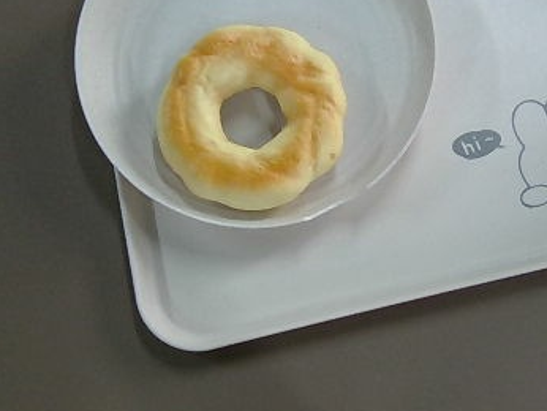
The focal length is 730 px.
Input: In this picture, how far from the camera is the spot at pixel 89,315, in meters?
Output: 0.404 m.
Input: How distant is the spot at pixel 503,120 from the off-white tray at 511,239, in meters?
Output: 0.070 m.
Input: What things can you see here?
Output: Ring-shaped bread, round plate, white tray
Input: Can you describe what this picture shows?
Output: A golden-brown ring-shaped bread sits on a round white plate, which rests partly over a white tray with a cartoon drawing on a dark surface.
Input: What depth does the camera see the off-white tray at 511,239 at, in meters?
Output: 0.395 m.
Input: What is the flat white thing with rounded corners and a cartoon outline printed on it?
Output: It is a tray.
